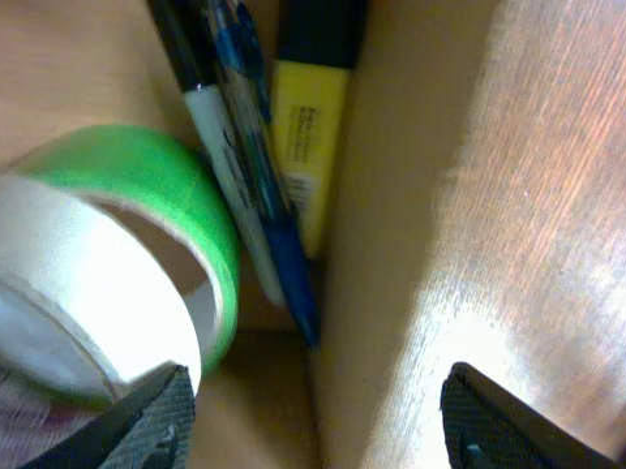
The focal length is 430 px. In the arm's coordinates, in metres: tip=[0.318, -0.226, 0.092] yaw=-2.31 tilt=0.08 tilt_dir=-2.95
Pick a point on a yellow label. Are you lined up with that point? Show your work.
Yellow label: at (311, 85)
Spot straight below the gripper: (305, 207)
Offset right in the image ≈ 0.003 m
Offset up in the image ≈ 0.049 m
Image right, in the arm's axes = (cos(yaw), sin(yaw)) = (cos(-2.31), sin(-2.31)) = (-0.674, -0.739)
Image up, in the arm's axes = (-sin(yaw), cos(yaw)) = (0.739, -0.674)
Move = offset right · image right + offset up · image up = 0.003 · (-0.674, -0.739) + 0.049 · (0.739, -0.674) = (0.034, -0.035) m
New position = tip + move = (0.318, -0.226) + (0.034, -0.035) = (0.352, -0.261) m
Distance to move = √(0.034² + (-0.035)²) = 0.049 m
Lined up (within 0.02 m)? 0.049 ≥ 0.02, so no
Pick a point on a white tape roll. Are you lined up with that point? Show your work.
White tape roll: at (67, 298)
Spot straight below the gripper: (305, 207)
Offset right in the image ≈ -0.056 m
Offset up in the image ≈ 0.015 m (as if seen from straight overhead; perspective puts the point's pixel below the landing spot)
Image right, in the arm's axes = (cos(yaw), sin(yaw)) = (cos(-2.31), sin(-2.31)) = (-0.674, -0.739)
Image up, in the arm's axes = (-sin(yaw), cos(yaw)) = (0.739, -0.674)
Move = offset right · image right + offset up · image up = -0.056 · (-0.674, -0.739) + 0.015 · (0.739, -0.674) = (0.049, 0.031) m
New position = tip + move = (0.318, -0.226) + (0.049, 0.031) = (0.367, -0.195) m
Distance to move = √(0.049² + 0.031²) = 0.058 m
Lined up (within 0.02 m)? 0.058 ≥ 0.02, so no
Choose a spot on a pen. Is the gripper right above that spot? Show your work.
Pen: at (185, 39)
Spot straight below the gripper: (305, 207)
Offset right in the image ≈ -0.040 m
Offset up in the image ≈ 0.064 m
Image right, in the arm's axes = (cos(yaw), sin(yaw)) = (cos(-2.31), sin(-2.31)) = (-0.674, -0.739)
Image up, in the arm's axes = (-sin(yaw), cos(yaw)) = (0.739, -0.674)
Move = offset right · image right + offset up · image up = -0.040 · (-0.674, -0.739) + 0.064 · (0.739, -0.674) = (0.074, -0.014) m
New position = tip + move = (0.318, -0.226) + (0.074, -0.014) = (0.392, -0.240) m
Distance to move = √(0.074² + (-0.014)²) = 0.075 m
Lined up (within 0.02 m)? 0.075 ≥ 0.02, so no
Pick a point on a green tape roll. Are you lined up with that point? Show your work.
Green tape roll: at (171, 215)
Spot straight below the gripper: (305, 207)
Offset right in the image ≈ -0.039 m
Offset up in the image ≈ 0.022 m
Image right, in the arm's axes = (cos(yaw), sin(yaw)) = (cos(-2.31), sin(-2.31)) = (-0.674, -0.739)
Image up, in the arm's axes = (-sin(yaw), cos(yaw)) = (0.739, -0.674)
Move = offset right · image right + offset up · image up = -0.039 · (-0.674, -0.739) + 0.022 · (0.739, -0.674) = (0.043, 0.014) m
New position = tip + move = (0.318, -0.226) + (0.043, 0.014) = (0.361, -0.212) m
Distance to move = √(0.043² + 0.014²) = 0.045 m
Lined up (within 0.02 m)? 0.045 ≥ 0.02, so no
